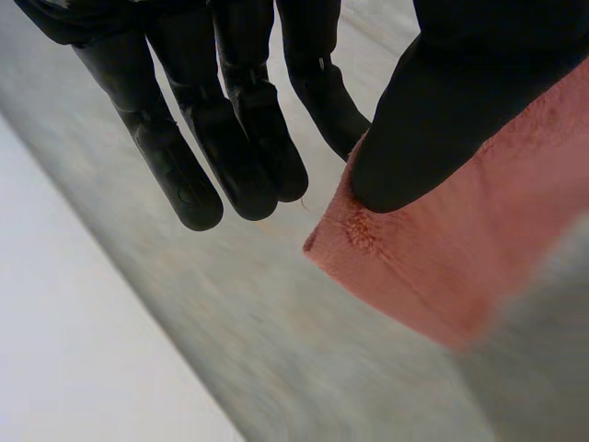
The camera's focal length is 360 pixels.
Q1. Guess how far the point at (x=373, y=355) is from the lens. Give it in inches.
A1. About 19.0 in from the camera.

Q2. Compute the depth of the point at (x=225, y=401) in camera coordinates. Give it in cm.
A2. It's about 51.8 cm away.

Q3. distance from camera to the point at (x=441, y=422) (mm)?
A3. Somewhere near 451 mm.

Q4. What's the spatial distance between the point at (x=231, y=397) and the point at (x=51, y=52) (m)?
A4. About 0.754 m.

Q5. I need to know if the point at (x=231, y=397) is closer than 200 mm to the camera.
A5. No

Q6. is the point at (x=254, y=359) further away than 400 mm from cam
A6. Yes

